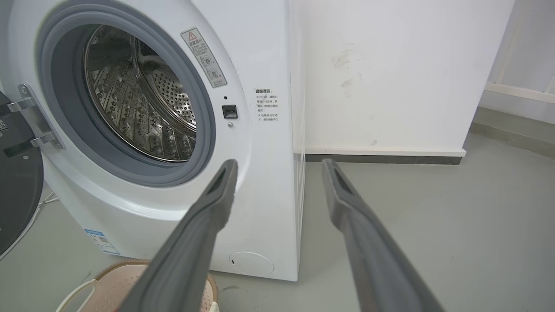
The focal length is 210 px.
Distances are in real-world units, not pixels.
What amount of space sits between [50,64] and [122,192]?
28.5 cm

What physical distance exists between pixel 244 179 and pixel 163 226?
0.27m

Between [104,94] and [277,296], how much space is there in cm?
73.8

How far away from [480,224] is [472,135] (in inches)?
27.09

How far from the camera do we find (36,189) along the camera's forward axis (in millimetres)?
419

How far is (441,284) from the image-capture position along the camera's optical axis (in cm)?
52.7

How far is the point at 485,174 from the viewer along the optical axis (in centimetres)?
85.0

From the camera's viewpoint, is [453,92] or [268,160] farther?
[453,92]

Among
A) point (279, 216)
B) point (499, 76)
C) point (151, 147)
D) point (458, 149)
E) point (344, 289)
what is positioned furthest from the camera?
point (499, 76)

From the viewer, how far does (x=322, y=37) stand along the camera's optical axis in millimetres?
762

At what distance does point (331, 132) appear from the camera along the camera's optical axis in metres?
0.95

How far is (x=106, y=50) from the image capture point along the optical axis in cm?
56.7

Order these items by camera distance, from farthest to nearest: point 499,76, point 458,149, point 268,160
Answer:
point 499,76 → point 458,149 → point 268,160

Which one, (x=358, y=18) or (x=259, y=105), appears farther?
(x=358, y=18)

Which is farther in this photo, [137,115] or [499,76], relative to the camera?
[499,76]

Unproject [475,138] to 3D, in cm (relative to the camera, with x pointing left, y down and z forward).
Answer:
(-105.2, -7.7, 108.3)

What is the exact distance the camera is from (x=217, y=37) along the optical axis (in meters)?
0.27

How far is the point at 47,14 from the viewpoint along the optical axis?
301 millimetres

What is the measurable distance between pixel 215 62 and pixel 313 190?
68.5cm

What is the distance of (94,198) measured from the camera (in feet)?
1.61

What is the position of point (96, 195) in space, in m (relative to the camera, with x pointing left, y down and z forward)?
(0.419, 0.098, 0.486)

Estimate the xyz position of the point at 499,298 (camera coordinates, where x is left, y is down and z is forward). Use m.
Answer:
(-0.547, 0.355, 0.478)

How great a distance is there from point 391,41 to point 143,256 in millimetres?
1051
